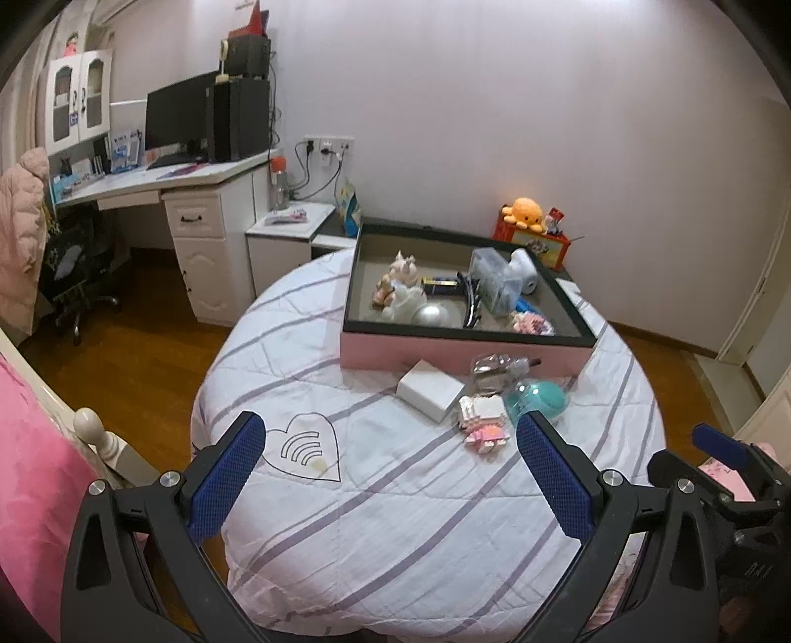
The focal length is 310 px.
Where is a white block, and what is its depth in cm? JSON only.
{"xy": [429, 389], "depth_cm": 26.1}
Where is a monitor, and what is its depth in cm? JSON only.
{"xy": [178, 123], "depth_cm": 99.0}
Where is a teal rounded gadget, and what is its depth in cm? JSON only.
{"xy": [539, 398], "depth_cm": 25.5}
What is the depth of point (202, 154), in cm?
105.8
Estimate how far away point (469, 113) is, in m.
1.070
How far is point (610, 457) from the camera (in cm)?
22.7
